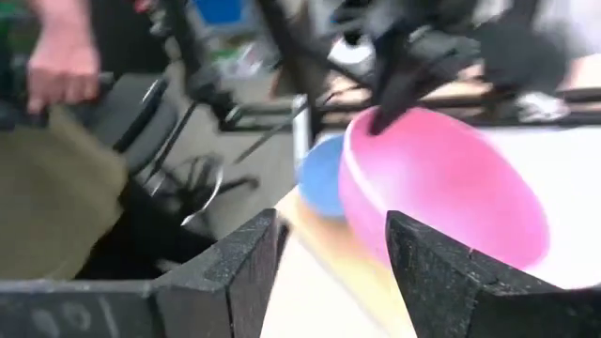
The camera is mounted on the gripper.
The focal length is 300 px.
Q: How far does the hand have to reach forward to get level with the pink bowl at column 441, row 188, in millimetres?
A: ~142 millimetres.
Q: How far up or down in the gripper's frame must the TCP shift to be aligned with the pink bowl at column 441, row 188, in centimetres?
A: Down: 4.9 centimetres.
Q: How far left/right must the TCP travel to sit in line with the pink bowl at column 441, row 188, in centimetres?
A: Right: 10.8 centimetres.
